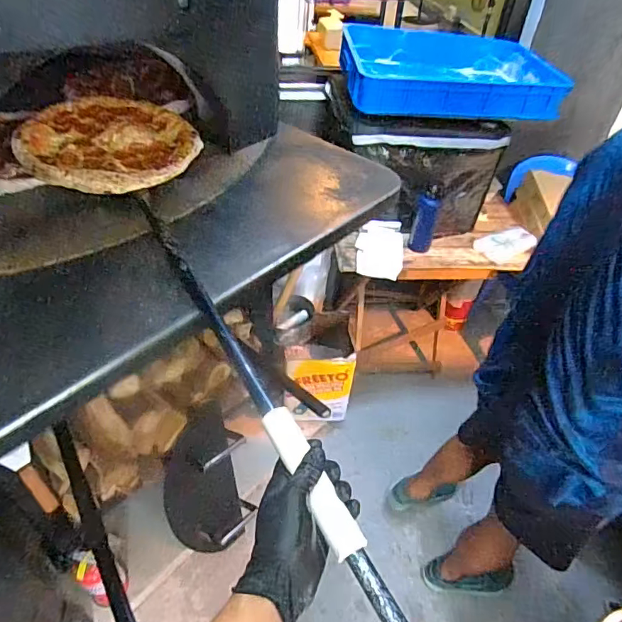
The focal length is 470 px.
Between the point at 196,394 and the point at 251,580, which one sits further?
the point at 196,394

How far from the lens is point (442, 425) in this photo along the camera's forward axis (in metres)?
1.859

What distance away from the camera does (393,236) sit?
1.487m

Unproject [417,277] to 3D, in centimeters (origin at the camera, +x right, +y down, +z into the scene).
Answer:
(32.6, -10.1, 144.9)

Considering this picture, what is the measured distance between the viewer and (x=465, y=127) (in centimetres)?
136.9

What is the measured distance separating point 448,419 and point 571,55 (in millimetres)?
1453

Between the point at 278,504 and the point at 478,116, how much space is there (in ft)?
4.198

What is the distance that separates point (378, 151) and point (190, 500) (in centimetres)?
112.1

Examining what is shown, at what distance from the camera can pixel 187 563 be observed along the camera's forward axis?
142.9 centimetres

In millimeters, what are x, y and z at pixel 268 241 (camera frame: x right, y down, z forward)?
(-65, -105, 721)

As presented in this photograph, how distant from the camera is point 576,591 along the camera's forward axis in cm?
134.5

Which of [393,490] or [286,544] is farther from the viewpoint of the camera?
[393,490]

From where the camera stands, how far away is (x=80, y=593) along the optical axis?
118.0cm

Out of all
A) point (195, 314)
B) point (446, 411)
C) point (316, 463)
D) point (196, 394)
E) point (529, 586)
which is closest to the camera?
point (316, 463)

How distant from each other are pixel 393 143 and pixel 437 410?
1.186 meters

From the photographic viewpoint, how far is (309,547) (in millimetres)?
401

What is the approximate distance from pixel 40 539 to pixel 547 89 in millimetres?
1678

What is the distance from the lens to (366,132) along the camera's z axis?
1343mm

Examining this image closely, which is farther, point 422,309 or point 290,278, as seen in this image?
point 422,309

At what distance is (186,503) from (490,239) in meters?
1.219

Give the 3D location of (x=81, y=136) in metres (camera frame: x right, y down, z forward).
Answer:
(-0.383, -0.290, 0.791)

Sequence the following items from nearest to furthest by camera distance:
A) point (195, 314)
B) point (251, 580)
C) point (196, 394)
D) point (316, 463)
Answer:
point (251, 580)
point (316, 463)
point (195, 314)
point (196, 394)

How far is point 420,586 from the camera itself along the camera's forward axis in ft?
4.635
